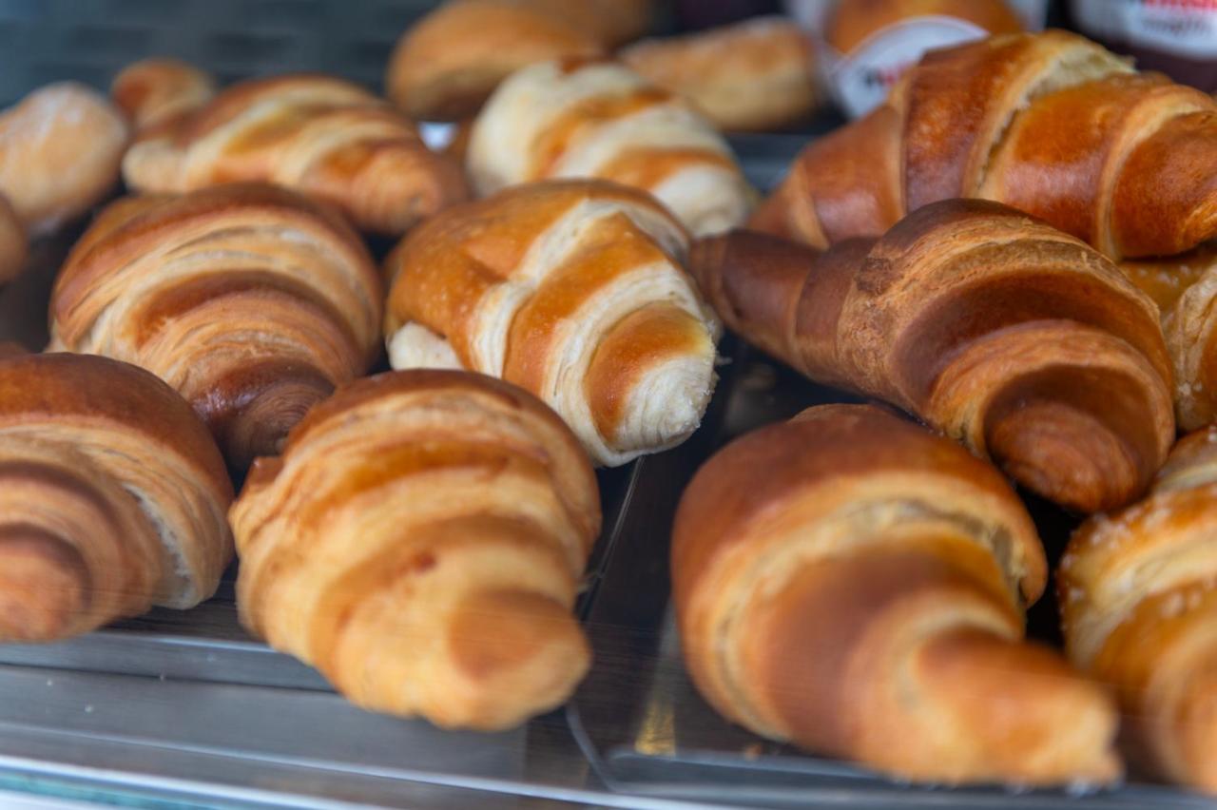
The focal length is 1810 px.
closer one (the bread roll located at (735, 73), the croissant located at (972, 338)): the croissant
